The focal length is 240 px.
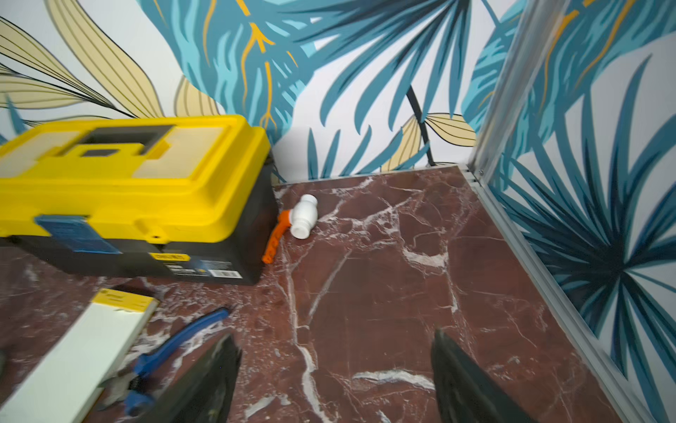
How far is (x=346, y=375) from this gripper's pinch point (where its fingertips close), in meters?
0.220

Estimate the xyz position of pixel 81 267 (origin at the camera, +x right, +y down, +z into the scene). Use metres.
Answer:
(-0.382, 0.085, 0.362)

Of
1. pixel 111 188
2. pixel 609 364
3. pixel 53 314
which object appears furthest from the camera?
pixel 53 314

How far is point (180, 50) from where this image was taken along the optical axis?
35.7 centimetres

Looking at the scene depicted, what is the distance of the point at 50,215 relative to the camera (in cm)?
25.2

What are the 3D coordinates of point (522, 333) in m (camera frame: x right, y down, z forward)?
(0.229, 0.141, 0.285)

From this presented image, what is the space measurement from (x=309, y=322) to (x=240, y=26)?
400mm

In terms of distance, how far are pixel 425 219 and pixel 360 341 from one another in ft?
0.713

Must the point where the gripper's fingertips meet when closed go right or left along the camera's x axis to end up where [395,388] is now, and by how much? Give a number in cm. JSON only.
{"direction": "right", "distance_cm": 6.9}

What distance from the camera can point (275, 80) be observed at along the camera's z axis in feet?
1.291

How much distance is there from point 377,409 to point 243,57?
47.1 centimetres

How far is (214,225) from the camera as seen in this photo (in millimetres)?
231

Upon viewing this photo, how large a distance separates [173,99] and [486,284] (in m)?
0.556

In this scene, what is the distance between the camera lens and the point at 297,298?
1.103 ft

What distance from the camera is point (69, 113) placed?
0.404 metres

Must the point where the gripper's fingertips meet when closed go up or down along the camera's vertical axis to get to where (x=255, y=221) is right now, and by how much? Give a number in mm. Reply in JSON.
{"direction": "up", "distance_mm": 33}

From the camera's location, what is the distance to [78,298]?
1.198ft

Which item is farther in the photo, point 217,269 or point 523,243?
point 523,243

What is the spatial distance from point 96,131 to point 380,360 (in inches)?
18.26

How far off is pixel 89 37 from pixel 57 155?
0.175 metres

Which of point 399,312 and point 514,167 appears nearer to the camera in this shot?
point 399,312

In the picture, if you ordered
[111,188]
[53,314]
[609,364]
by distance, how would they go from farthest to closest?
1. [53,314]
2. [609,364]
3. [111,188]

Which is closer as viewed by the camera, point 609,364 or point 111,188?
point 111,188

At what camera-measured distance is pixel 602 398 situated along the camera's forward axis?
0.793 feet

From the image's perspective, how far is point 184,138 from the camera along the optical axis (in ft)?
0.951

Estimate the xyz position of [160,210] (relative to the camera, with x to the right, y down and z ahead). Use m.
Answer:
(-0.170, 0.003, 0.235)

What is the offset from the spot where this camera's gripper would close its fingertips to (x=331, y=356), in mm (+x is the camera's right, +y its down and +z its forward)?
(-2, 116, 191)
